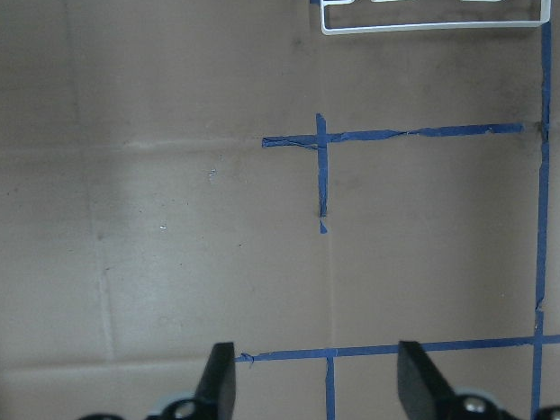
- how far away is the point at (434, 351) from the point at (268, 187)
Give it in cm.
= 26.5
- How far from the camera would you say the point at (434, 351) is, in cm?
= 47.4
- how far away is the point at (268, 187) from the camera in this shot
Give it in cm.
= 44.9
- What's the distance from my viewpoint to the point at (164, 313), in cm?
= 46.8
- distance the point at (288, 236) and the point at (214, 40)
Give it in cm.
= 21.8
- Compute the depth of the point at (379, 189) in camera coordinates. Give it in cm.
= 44.9
- What's the z-distance of the point at (214, 40) from the camera, in cm?
= 42.9
